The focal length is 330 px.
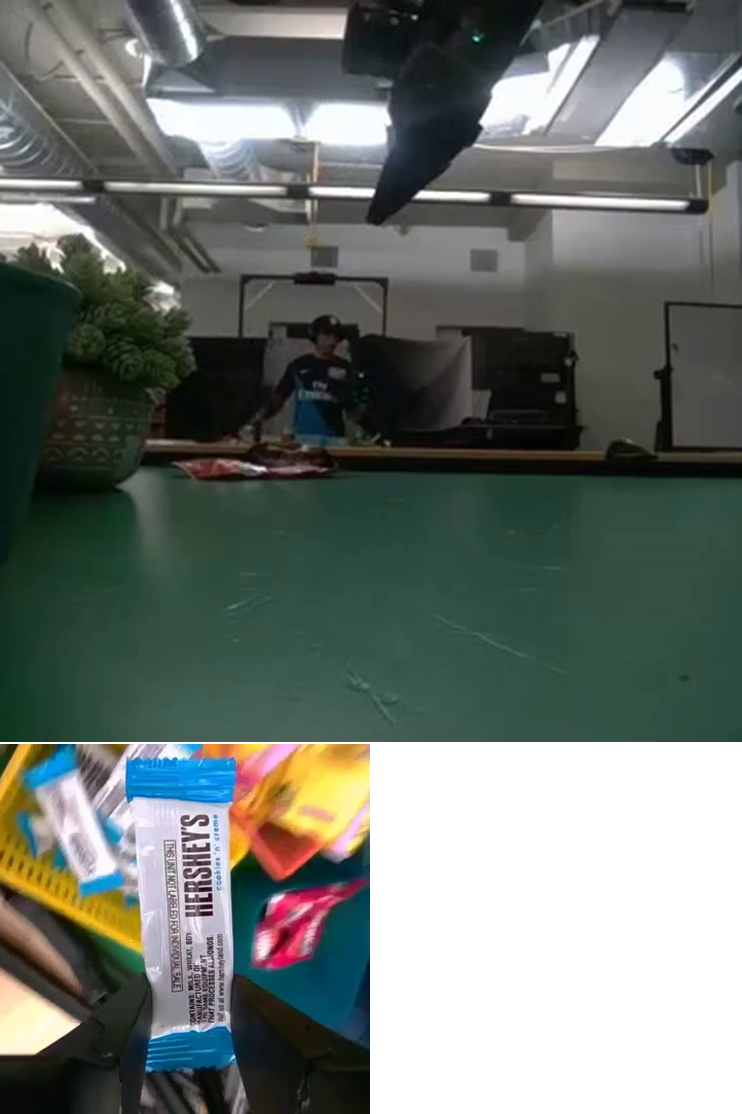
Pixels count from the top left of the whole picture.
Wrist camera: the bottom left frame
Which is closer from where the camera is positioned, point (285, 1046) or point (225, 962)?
point (285, 1046)

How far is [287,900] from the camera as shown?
10.81 inches

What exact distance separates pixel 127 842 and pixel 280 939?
0.15m

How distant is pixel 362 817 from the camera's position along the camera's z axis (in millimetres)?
242

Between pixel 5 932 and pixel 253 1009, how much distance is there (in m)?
0.25

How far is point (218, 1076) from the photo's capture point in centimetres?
37.1

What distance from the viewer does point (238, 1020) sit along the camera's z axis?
0.296 ft

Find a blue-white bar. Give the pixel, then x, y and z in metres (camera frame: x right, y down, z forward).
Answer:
(186, 898), at (0.000, -0.009, 0.098)

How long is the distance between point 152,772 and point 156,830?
0.02 m

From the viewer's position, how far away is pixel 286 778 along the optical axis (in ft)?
0.82

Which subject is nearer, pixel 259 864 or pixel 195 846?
pixel 195 846

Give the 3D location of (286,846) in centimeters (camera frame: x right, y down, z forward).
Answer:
(8.0, -6.6, 27.6)

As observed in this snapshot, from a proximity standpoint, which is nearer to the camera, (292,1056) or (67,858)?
(292,1056)

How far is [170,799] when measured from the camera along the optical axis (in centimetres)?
9.4

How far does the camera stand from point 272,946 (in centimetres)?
29.7

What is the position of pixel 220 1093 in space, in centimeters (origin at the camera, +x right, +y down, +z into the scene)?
(3.7, 17.5, 35.6)

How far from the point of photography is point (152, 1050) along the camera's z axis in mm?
100

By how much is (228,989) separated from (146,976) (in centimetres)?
2.5
